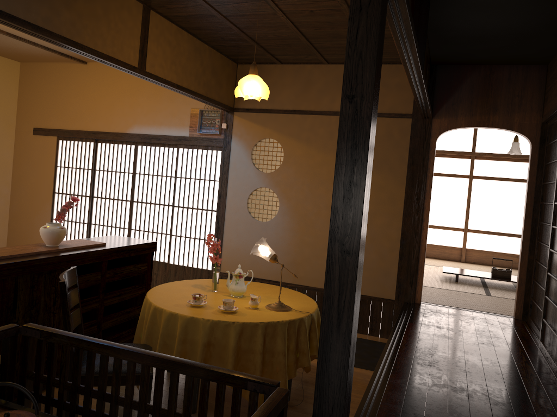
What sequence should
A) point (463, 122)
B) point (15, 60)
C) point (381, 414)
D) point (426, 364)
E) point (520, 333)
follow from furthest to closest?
point (15, 60), point (463, 122), point (520, 333), point (426, 364), point (381, 414)

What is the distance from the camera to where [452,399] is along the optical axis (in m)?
2.80

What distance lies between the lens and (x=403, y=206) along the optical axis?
17.3ft

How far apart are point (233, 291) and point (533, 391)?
2127 millimetres

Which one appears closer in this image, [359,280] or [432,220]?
[359,280]

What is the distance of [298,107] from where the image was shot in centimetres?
570

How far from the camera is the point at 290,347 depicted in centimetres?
326

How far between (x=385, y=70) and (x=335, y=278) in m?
4.26

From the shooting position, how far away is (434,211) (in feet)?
43.1

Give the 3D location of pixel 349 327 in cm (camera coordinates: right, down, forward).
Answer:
(23, 43, 155)

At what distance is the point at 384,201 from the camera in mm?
5352

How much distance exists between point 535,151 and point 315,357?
3032 millimetres

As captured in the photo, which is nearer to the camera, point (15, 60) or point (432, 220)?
point (15, 60)

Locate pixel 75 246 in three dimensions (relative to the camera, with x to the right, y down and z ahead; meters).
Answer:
(-1.55, 0.39, 3.68)

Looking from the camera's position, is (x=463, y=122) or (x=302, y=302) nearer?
(x=302, y=302)

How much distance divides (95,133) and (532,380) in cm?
584

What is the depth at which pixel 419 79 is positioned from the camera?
3.47 metres

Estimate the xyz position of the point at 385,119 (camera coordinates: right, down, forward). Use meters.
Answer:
(1.19, -0.83, 5.36)

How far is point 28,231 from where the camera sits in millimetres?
7072

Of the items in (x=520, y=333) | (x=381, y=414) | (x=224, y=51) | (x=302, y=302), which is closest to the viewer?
(x=381, y=414)

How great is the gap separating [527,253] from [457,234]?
27.6ft

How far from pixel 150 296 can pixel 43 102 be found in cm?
474

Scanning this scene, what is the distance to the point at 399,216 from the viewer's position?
17.4 ft
